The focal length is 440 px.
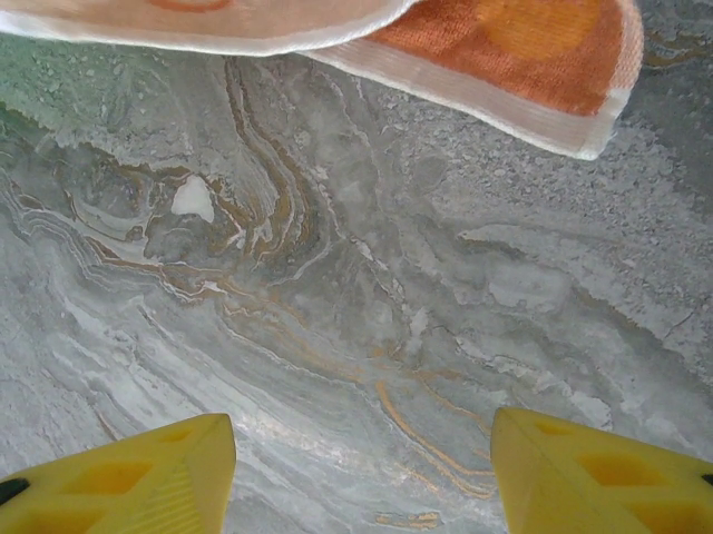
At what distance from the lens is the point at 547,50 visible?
0.450 feet

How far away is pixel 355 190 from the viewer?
0.159m

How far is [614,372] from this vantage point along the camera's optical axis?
5.28 inches

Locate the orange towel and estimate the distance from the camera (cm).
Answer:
(501,46), 14.1 cm

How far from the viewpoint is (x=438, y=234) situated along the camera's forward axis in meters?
0.150

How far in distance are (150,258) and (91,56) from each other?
98 mm

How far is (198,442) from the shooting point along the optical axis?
76mm

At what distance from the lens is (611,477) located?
72 millimetres

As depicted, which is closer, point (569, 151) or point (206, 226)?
point (569, 151)

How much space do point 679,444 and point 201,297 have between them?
173 millimetres

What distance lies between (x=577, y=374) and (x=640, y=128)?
0.078 m

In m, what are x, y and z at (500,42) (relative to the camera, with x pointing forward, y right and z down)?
(0.141, 0.047, -0.074)

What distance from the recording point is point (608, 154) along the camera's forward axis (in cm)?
13.4

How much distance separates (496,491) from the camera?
0.145m

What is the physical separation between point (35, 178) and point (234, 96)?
0.373 ft

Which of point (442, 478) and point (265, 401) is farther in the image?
point (265, 401)

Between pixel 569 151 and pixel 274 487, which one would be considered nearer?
pixel 569 151

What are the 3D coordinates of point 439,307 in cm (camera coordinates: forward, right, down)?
(15.0, 2.8, 1.4)
